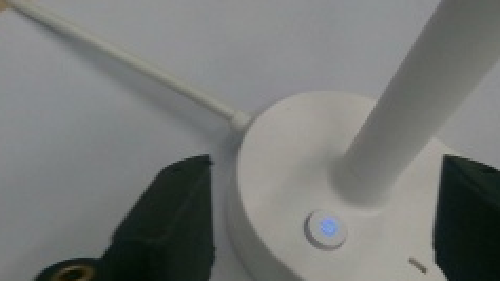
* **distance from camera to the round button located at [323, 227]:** 17 centimeters
